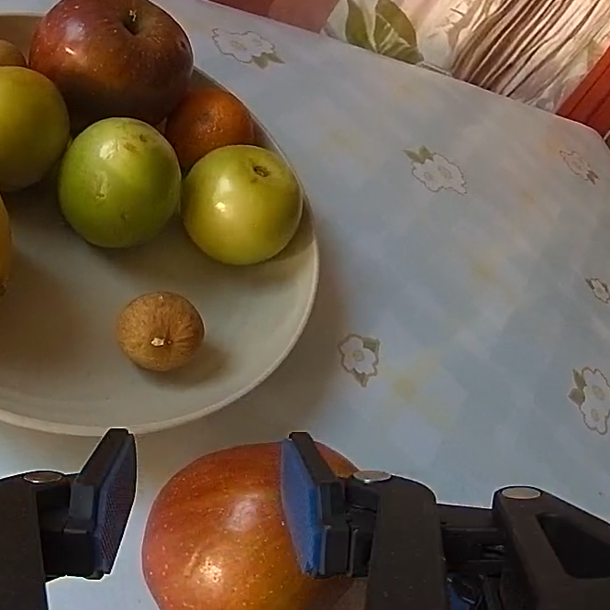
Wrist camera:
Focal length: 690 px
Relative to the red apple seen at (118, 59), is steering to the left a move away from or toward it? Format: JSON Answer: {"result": "toward"}
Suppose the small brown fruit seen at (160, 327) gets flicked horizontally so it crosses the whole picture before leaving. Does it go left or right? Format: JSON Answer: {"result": "right"}
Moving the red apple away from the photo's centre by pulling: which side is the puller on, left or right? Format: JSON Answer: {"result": "left"}
